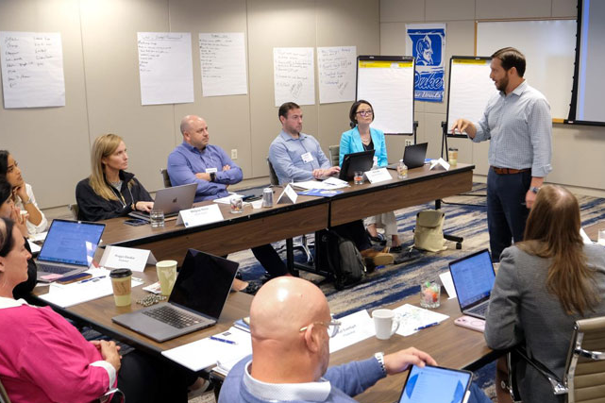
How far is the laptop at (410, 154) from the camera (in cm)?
618.4
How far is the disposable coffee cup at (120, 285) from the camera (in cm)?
286.9
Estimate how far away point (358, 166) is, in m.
5.52
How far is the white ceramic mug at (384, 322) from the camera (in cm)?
253.7
